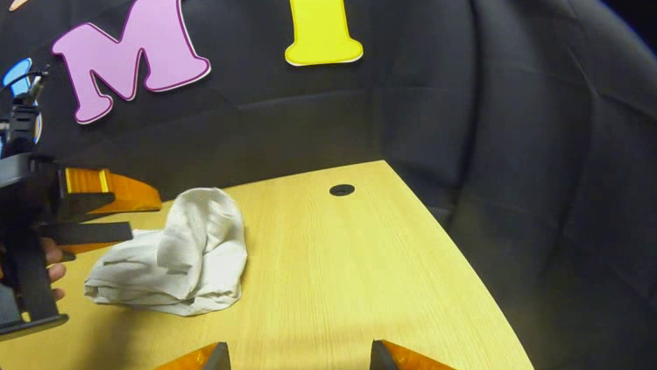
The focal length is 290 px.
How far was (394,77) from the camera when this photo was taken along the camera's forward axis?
59.9cm

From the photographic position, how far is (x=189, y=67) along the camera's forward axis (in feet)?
1.625

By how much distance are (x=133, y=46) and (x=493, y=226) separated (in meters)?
0.950

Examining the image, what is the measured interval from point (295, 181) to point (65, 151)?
65.1cm

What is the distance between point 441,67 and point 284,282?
62.1 cm

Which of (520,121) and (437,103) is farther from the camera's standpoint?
(437,103)

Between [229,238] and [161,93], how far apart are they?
0.405 m

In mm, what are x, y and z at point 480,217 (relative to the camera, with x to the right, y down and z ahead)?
(395, 77, 646)

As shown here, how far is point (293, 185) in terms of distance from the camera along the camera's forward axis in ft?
2.179

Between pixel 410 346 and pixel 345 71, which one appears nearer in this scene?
pixel 410 346

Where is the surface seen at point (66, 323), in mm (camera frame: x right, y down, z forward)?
(-482, 267, 278)

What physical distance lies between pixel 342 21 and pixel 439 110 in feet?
1.051

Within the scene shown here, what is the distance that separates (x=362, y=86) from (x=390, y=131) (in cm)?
14.9

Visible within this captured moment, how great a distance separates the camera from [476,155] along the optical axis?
0.626m

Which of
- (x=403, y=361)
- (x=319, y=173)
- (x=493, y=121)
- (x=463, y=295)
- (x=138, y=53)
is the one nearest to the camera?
(x=403, y=361)

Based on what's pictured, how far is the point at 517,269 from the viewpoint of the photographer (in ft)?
1.803

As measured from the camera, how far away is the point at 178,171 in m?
0.639

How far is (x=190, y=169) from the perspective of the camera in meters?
0.645

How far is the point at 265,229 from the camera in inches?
19.97

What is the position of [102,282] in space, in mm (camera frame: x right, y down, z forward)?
(-375, 170, 328)

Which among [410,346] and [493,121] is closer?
[410,346]

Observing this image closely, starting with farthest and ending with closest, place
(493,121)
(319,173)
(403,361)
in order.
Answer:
(319,173) → (493,121) → (403,361)

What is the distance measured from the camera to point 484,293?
292 millimetres
